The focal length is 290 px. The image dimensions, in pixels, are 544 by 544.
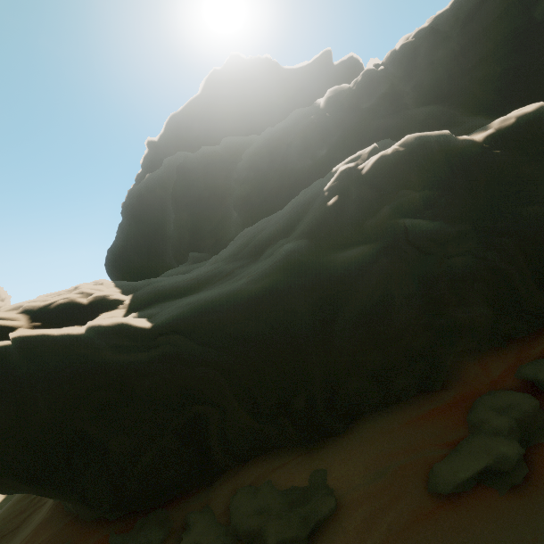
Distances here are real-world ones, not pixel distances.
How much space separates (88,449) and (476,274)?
15232 mm

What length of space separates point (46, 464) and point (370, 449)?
10916 millimetres

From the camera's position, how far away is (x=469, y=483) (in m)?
6.89

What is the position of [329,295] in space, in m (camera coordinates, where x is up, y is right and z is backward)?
(-0.74, 1.81, -9.06)

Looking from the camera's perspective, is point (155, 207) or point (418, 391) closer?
point (418, 391)

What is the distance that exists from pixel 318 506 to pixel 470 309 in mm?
7640

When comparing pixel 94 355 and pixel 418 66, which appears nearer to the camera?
pixel 94 355

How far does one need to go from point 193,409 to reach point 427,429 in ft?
26.2

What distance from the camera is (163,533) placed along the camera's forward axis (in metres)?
9.68

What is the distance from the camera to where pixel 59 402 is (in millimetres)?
9638

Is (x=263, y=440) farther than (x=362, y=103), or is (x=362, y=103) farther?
(x=362, y=103)

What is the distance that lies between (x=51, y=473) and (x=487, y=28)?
31427 mm

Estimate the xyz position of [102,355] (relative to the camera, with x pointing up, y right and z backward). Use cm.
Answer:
(-278, -570, -947)

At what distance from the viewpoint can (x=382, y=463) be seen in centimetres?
790

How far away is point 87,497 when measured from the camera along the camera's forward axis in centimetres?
970

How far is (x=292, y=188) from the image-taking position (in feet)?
73.6

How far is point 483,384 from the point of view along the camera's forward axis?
9.31m

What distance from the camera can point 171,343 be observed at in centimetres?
962

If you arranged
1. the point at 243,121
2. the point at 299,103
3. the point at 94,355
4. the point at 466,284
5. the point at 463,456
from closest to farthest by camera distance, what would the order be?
the point at 463,456 → the point at 94,355 → the point at 466,284 → the point at 243,121 → the point at 299,103

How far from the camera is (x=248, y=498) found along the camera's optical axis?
29.8 feet

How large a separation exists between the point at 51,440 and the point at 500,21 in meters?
30.6

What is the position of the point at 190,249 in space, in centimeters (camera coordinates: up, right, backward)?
(225, -801, -2775)

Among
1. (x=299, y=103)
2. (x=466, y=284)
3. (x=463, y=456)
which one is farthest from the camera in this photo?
(x=299, y=103)
